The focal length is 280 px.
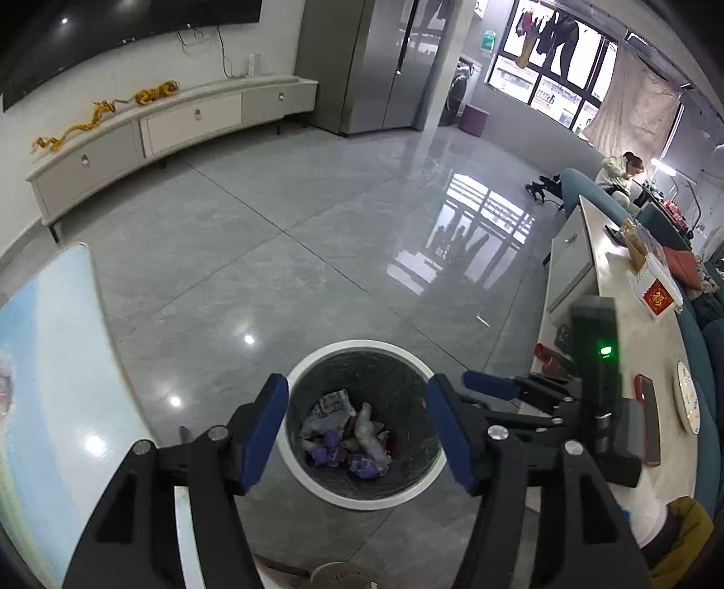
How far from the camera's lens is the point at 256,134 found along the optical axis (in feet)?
4.954

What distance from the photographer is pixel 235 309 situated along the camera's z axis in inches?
28.70

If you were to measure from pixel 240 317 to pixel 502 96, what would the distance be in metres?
3.725

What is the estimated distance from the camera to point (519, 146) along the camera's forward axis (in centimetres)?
265.6

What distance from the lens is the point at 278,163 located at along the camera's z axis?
1.278 metres

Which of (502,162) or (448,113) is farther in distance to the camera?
(448,113)

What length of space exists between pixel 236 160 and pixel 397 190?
0.876 metres

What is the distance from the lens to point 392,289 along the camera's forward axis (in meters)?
0.886

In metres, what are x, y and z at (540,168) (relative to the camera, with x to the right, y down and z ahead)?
(2.321, -1.747, 2.675)

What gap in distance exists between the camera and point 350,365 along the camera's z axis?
1.485 ft

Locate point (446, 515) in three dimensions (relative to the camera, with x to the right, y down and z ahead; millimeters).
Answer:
(210, 500, 500)

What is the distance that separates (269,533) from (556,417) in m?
0.582

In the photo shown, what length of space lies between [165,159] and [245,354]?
134.3cm

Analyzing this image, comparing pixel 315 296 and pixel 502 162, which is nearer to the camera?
pixel 315 296

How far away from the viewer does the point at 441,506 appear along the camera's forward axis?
51.4cm

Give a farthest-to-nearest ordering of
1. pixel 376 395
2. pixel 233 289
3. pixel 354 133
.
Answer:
pixel 354 133, pixel 233 289, pixel 376 395

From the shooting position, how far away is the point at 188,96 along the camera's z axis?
0.891 m
